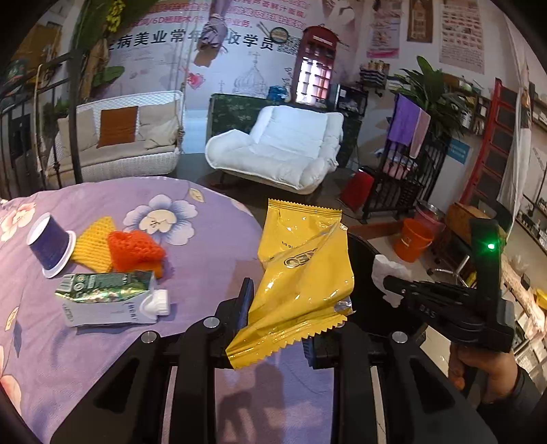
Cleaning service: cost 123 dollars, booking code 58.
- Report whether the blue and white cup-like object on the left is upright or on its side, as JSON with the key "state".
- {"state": "on its side"}
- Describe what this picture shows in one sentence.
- A dark gripper holds a crumpled yellow, orange and white piece near a table with a purple flowered cover and several discarded-looking items, in a room with a white armchair, a sofa and plants.
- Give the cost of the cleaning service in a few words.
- 123 dollars
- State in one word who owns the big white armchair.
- Unknown
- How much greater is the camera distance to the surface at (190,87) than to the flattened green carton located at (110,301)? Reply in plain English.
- Around 169.4 centimetres, I think.
